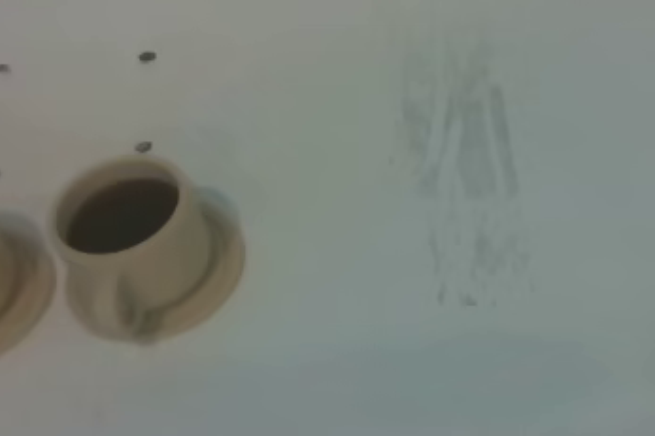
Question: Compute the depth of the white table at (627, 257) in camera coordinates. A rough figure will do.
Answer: 45 cm.

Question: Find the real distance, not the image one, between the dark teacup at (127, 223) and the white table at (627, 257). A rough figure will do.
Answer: 20 cm.

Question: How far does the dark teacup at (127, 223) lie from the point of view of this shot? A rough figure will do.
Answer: 47 cm.

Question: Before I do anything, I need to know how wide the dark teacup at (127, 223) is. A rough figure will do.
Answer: 6 cm.

